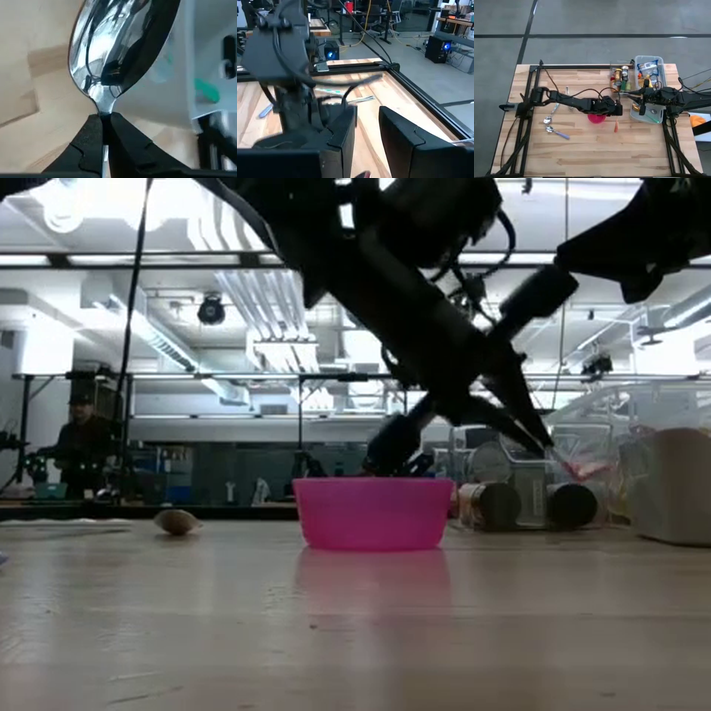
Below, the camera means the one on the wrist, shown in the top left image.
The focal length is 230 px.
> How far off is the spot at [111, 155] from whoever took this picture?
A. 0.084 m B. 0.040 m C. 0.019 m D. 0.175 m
A
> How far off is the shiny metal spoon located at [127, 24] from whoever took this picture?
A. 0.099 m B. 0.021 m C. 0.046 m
A
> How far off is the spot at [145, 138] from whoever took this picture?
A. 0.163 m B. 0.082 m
B
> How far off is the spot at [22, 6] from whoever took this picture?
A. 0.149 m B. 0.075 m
A
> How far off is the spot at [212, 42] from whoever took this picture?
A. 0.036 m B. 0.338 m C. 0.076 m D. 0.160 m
B
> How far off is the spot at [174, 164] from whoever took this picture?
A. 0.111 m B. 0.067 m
B
